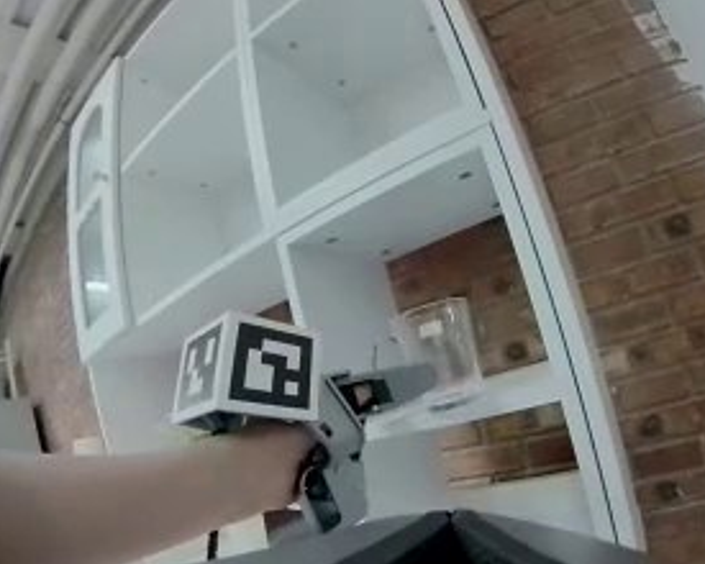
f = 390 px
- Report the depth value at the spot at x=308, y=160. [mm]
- 580 mm
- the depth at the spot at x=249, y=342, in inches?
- 9.7 in
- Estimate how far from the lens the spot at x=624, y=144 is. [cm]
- 51.1 cm
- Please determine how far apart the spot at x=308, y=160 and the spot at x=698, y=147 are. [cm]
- 60.7 cm
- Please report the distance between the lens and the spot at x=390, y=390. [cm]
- 30.4 cm
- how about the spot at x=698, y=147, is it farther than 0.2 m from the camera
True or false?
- true
